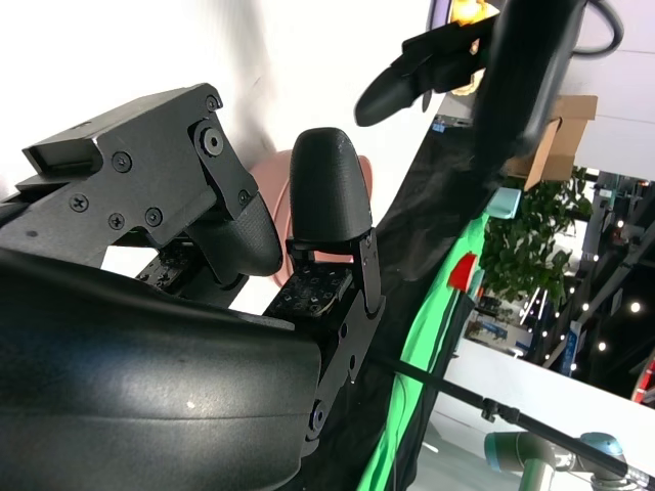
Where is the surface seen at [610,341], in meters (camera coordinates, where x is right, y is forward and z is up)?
(3.396, 4.837, -1.126)

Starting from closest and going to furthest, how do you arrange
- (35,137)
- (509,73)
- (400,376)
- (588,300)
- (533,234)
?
(35,137) → (509,73) → (400,376) → (533,234) → (588,300)

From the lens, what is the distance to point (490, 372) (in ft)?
5.768

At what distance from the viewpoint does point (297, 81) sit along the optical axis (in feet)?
1.209

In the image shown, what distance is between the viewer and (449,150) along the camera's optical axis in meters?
1.032

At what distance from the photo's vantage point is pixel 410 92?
0.272 meters

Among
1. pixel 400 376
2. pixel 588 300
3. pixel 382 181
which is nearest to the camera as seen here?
pixel 382 181

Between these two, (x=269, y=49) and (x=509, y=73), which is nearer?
(x=509, y=73)

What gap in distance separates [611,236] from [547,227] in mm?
2139

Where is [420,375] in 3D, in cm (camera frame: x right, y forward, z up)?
(20.5, 91.8, -29.1)

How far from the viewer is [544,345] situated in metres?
5.137

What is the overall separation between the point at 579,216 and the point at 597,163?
151.2 centimetres

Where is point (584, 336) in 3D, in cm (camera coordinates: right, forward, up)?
(323.2, 507.4, -111.4)

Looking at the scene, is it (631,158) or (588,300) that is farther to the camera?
(588,300)

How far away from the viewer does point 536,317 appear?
5047 mm

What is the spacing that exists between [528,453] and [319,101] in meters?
1.248

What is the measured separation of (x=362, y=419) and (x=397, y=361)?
0.150 metres

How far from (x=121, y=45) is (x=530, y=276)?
11.707 feet

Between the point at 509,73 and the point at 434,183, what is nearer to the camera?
the point at 509,73

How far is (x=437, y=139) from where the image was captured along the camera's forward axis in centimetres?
104.4

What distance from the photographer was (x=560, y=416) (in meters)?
1.627

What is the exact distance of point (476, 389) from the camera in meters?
1.734

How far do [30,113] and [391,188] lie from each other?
0.613m
